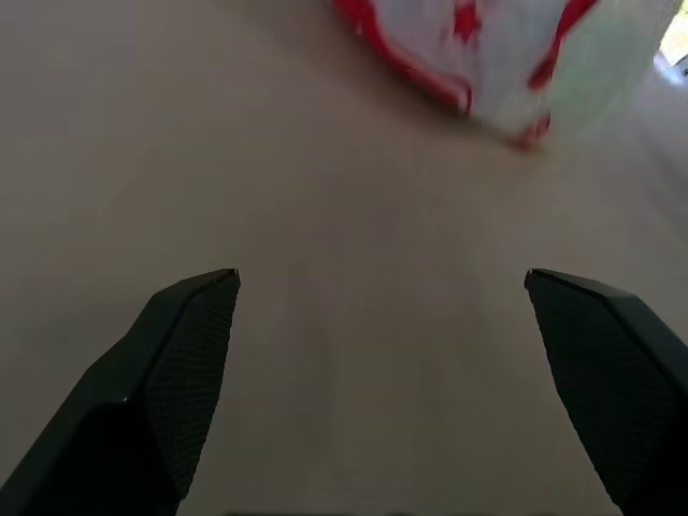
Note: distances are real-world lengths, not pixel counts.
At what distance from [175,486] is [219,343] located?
0.027m

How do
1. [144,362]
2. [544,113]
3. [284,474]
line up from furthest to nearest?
[544,113] > [284,474] > [144,362]

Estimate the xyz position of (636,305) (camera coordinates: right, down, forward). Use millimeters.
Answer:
(50, 8, 72)

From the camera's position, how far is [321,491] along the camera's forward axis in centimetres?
9.6

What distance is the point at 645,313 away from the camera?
7.0 centimetres

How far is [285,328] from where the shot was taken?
116 mm

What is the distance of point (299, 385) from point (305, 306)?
0.026m

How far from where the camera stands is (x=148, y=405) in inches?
2.35

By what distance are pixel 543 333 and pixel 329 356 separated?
57 millimetres

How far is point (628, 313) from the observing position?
71 millimetres

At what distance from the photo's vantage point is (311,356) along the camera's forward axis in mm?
119

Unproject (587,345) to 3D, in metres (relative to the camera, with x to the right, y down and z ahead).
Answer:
(0.044, 0.016, 0.077)

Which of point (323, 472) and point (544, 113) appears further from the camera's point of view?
point (544, 113)

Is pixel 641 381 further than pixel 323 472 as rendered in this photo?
No

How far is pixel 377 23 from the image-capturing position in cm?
22.2

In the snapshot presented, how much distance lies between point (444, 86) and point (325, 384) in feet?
0.600

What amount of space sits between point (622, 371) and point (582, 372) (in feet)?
0.037

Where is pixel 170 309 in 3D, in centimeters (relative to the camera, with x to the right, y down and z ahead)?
(-2.9, 0.8, 7.1)

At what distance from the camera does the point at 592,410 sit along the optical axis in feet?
0.245

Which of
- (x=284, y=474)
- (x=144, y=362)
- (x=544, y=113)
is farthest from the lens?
(x=544, y=113)

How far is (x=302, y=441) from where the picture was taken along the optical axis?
10.0 cm

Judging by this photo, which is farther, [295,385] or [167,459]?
[295,385]
